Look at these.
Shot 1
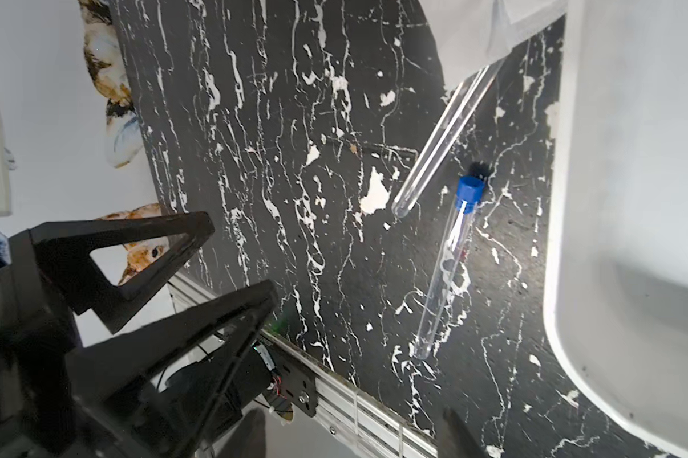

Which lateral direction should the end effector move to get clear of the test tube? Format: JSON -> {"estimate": "left"}
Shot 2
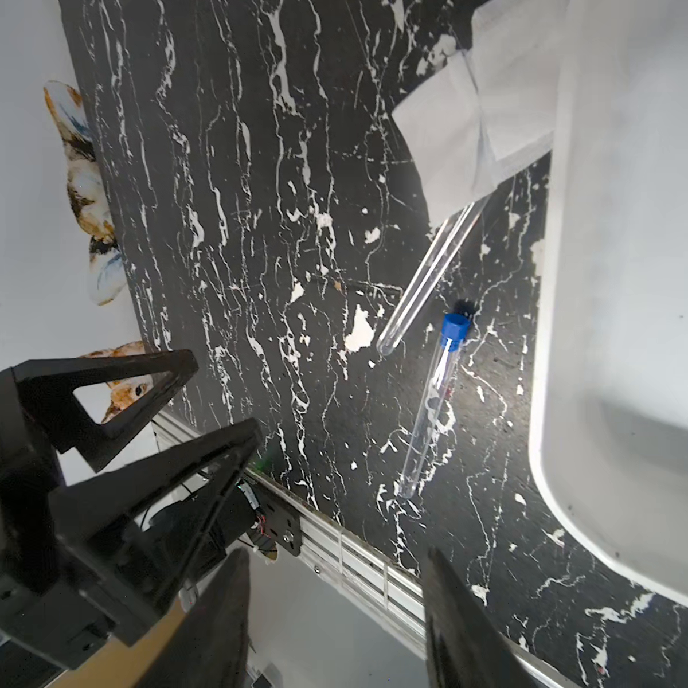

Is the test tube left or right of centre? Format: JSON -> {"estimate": "right"}
